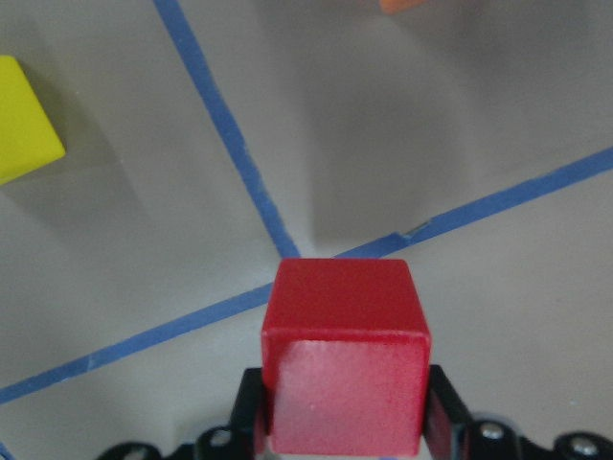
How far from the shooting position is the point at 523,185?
20.4cm

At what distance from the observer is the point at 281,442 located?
0.458ft

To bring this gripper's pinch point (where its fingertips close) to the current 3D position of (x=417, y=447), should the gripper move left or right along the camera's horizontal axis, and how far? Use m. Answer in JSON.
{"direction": "right", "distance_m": 0.022}

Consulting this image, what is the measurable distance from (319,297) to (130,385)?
6.95 inches

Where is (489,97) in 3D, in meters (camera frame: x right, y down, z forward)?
(0.077, -0.056, 0.192)

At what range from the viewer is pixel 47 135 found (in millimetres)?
201

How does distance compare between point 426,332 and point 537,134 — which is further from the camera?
point 537,134

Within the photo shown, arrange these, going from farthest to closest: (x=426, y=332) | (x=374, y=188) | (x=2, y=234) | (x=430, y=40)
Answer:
(x=2, y=234), (x=374, y=188), (x=430, y=40), (x=426, y=332)

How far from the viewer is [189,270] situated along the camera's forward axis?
0.23m

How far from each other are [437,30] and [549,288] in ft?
0.45

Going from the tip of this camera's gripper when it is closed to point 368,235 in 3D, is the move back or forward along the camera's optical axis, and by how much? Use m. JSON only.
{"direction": "forward", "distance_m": 0.059}

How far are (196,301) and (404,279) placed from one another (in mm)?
127

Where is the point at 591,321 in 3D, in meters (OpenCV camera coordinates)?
(0.142, 0.048, 0.224)

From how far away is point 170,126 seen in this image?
20.7cm

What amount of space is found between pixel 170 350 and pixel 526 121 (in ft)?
0.71

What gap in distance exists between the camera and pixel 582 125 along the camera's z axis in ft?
0.63

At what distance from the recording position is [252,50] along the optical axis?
19.3 centimetres

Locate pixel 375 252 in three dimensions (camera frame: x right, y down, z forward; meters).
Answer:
(0.032, 0.013, 0.221)

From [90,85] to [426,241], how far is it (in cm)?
17.4

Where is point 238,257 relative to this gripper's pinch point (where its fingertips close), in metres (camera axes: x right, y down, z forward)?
(-0.049, -0.044, 0.068)

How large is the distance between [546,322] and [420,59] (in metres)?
0.15

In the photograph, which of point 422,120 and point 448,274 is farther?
point 448,274

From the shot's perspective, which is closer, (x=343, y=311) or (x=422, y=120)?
(x=343, y=311)

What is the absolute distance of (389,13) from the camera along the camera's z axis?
18.4cm

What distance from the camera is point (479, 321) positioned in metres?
0.23

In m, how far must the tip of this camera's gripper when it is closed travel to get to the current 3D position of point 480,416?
0.13

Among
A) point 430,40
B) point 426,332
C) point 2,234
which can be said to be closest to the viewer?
point 426,332
